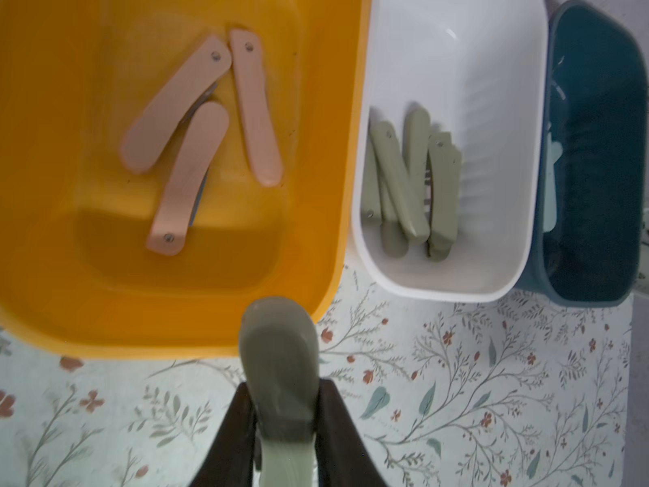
From this vantage point, how far off is point (390, 39)? A rough figure will do. -> It's roughly 22 cm from the lens.
From this vantage point, how far off is point (544, 365)? A rough figure will do. -> It's roughly 33 cm from the lens.
From this vantage point, how far off is point (429, 401)? A rough figure will do. -> It's roughly 26 cm from the lens.
From this vantage point, how far off is point (518, 363)? A rough figure will do. -> It's roughly 31 cm from the lens.
From this vantage point, how far off is point (275, 231)? A rough figure will do. -> It's roughly 19 cm from the lens.
